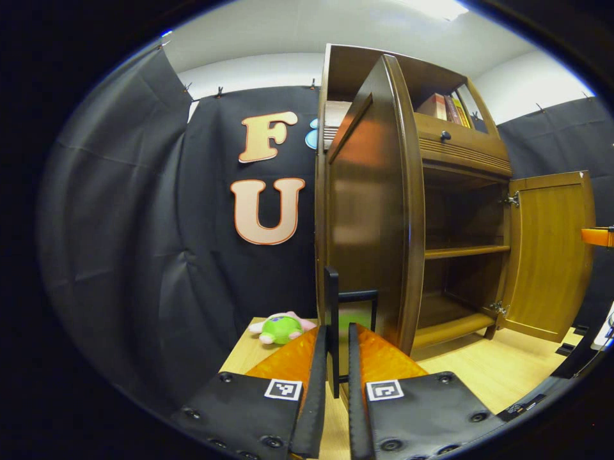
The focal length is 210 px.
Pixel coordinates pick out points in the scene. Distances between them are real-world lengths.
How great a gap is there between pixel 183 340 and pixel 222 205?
2.455 feet

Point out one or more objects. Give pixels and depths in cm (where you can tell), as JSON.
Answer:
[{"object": "light wood floor", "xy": [486, 370]}, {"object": "green plush toy", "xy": [279, 327], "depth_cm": 60.6}]

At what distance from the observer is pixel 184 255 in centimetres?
81.5

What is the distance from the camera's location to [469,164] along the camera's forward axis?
360 mm

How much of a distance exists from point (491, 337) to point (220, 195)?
1298 mm

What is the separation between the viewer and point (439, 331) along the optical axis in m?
0.454

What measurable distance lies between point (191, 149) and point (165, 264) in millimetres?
620

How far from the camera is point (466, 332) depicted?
403mm

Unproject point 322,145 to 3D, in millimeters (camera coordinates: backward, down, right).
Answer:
(-385, -196, 27)

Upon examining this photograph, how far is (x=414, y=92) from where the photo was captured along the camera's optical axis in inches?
26.06

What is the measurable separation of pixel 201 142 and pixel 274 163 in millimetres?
434

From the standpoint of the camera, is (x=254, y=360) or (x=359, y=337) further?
(x=254, y=360)

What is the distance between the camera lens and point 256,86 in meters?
0.963

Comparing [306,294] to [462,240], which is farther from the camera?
[306,294]

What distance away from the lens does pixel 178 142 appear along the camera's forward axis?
0.781 m

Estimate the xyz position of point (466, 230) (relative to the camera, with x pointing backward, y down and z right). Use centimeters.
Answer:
(-60.1, 0.2, 59.7)

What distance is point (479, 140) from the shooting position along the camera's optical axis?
360mm

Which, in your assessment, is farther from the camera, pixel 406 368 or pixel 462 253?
pixel 462 253
